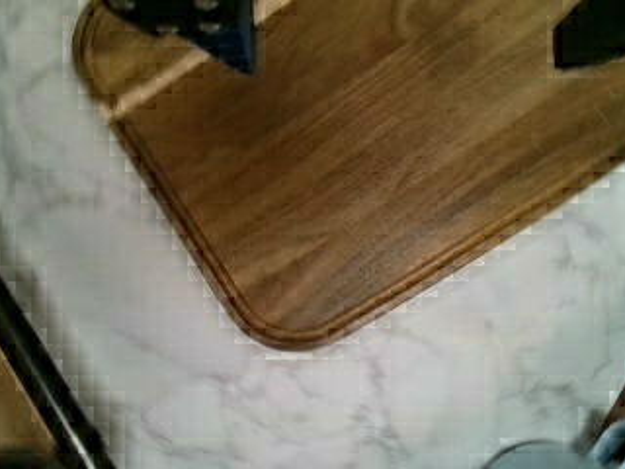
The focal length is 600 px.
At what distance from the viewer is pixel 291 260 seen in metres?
0.425

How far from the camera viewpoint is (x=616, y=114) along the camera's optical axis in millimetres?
427

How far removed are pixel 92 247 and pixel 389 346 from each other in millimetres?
230

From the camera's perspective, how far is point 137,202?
0.444 m

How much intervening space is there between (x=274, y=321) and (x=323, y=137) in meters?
0.134

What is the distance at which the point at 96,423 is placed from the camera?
1.434 ft

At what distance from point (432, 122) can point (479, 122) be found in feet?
0.105

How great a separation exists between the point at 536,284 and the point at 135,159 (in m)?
0.301

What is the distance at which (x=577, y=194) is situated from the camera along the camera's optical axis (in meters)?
0.428

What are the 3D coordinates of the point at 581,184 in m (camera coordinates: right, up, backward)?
(0.185, 0.035, -0.427)

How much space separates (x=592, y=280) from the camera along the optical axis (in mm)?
434

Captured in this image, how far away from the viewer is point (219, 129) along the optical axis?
432 mm

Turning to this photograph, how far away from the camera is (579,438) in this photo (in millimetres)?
430

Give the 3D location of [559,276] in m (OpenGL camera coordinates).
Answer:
(0.173, -0.029, -0.434)

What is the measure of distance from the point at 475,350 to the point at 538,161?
139 mm

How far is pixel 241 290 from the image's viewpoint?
42.5 centimetres

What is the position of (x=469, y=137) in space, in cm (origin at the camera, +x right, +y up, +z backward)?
(10.9, 6.7, -42.6)
